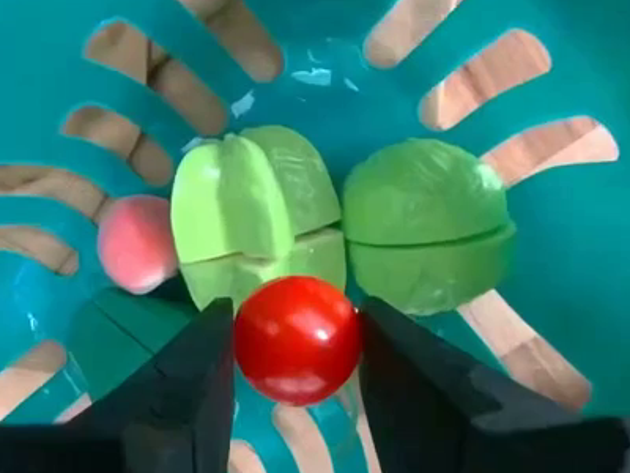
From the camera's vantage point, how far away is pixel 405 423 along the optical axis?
0.078 metres

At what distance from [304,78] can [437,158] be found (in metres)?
0.056

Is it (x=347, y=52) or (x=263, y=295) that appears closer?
(x=263, y=295)

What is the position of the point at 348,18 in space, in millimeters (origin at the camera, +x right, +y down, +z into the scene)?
(10, -68, 160)

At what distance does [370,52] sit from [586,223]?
8.2 centimetres

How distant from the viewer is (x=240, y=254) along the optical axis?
0.454 feet

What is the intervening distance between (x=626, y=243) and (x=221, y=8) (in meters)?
0.131

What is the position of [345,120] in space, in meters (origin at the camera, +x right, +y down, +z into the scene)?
(0.010, -0.038, 0.171)

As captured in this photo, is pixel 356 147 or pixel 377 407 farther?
pixel 356 147

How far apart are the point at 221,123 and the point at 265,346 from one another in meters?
0.099

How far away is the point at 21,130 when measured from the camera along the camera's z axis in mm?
122

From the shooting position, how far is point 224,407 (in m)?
0.081

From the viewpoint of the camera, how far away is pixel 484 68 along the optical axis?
0.541 feet

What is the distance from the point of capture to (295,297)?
0.317ft

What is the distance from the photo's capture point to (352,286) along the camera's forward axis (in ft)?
0.505

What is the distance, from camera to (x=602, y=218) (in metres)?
0.152

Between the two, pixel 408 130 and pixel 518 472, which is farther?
pixel 408 130

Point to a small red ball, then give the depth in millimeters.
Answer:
(296, 335), 94 millimeters
